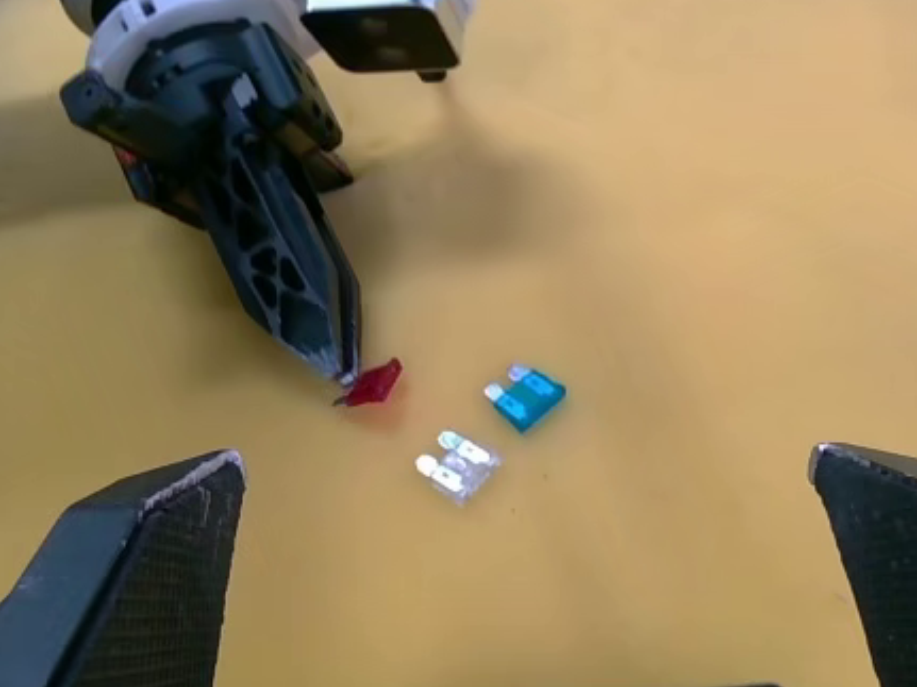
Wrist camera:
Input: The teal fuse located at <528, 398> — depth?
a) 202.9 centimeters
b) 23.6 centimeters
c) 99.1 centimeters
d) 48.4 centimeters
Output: b
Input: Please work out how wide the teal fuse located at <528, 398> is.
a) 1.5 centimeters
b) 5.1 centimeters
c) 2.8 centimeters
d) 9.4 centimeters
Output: a
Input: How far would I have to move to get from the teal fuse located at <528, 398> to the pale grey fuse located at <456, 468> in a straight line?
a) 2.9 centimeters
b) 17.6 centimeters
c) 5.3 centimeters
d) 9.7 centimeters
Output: a
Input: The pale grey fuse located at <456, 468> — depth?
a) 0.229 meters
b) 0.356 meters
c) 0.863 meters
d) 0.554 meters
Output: a
